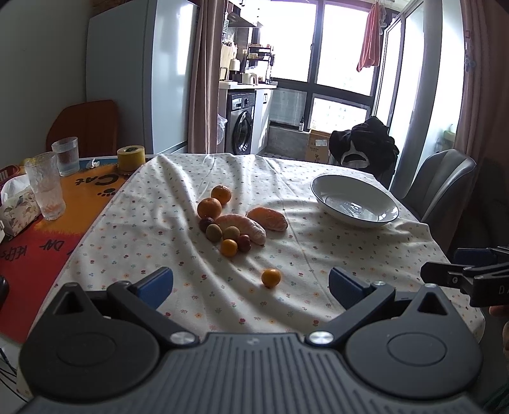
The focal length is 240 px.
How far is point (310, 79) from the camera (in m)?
2.547
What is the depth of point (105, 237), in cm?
33.9
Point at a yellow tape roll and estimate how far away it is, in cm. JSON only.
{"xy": [131, 155], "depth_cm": 55.7}
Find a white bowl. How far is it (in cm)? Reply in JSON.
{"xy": [349, 199], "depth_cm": 53.3}
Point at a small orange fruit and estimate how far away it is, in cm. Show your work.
Position in the image: (209, 207)
Endpoints: (197, 207), (221, 209)
Apparent span = sqrt((221 - 197)**2 + (209 - 207)**2) = 24 px
True span ~ 4.2 cm
Depth = focal length * true span / apparent span = 240 * 4.2 / 24 = 42.0 cm
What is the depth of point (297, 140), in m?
2.857
